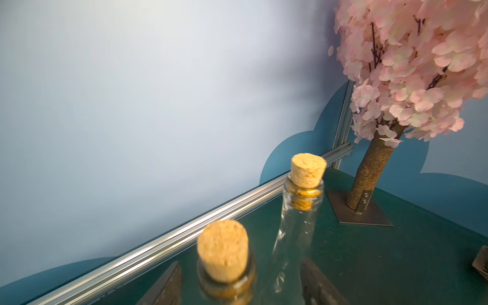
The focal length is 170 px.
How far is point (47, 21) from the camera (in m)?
0.202
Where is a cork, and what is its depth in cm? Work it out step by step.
Pixel: (309, 165)
Edge pixels: (301, 187), (311, 154)
Size in pixels = √((311 − 301)² + (187 − 154)²) = 34 px
Physical size ≈ 2.5 cm
Depth = focal length × physical size / size in pixels = 170 × 2.5 / 34 = 12.5 cm
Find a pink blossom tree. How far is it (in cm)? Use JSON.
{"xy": [412, 51], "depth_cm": 29.2}
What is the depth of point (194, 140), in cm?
36.6
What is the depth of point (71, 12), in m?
0.209
